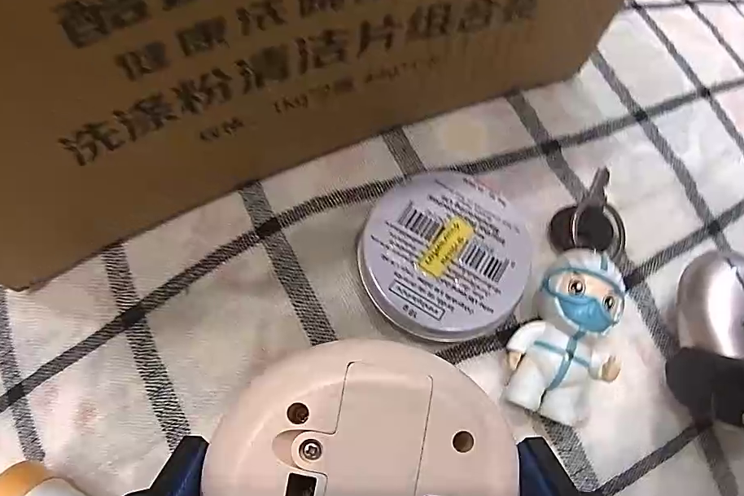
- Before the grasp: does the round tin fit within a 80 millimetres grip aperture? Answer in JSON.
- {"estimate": true}
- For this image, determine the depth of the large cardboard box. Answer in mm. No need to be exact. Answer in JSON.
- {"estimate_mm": 63}
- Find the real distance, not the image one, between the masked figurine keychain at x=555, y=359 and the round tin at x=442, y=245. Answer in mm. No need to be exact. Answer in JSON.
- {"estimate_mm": 45}
